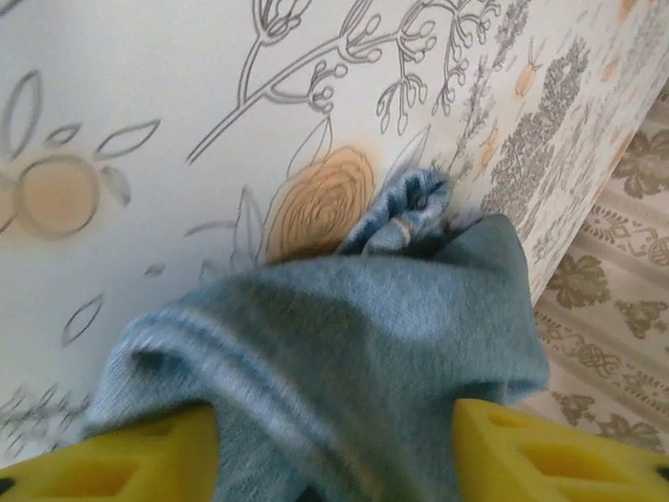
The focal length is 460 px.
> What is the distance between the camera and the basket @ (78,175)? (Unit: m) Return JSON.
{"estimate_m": null}
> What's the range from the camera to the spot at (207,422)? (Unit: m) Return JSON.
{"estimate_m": 0.084}
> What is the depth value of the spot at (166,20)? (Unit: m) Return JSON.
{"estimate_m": 0.064}
